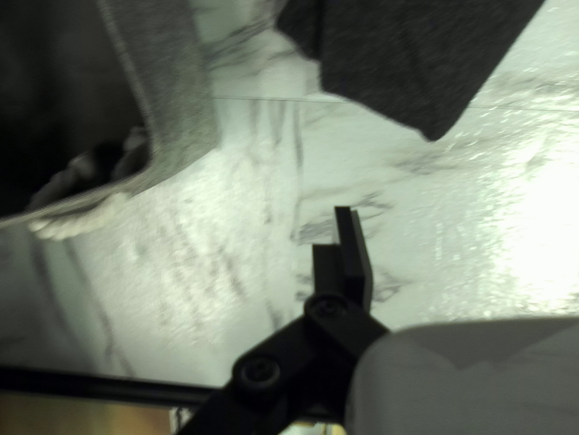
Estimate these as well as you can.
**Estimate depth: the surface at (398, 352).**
72 millimeters.

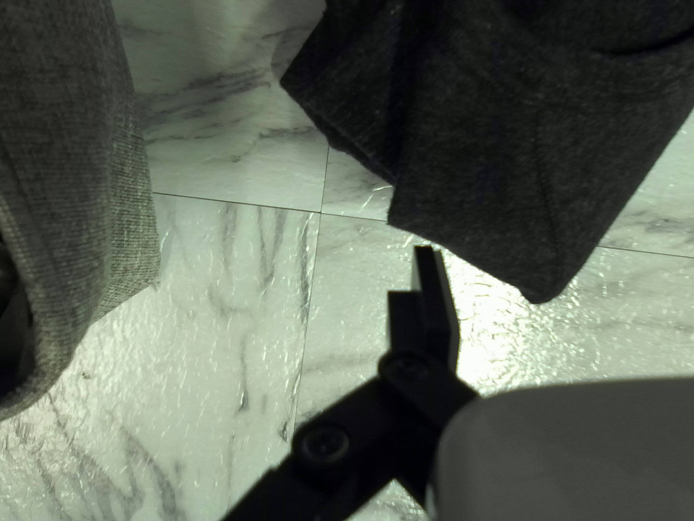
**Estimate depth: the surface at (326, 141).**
265 millimeters.

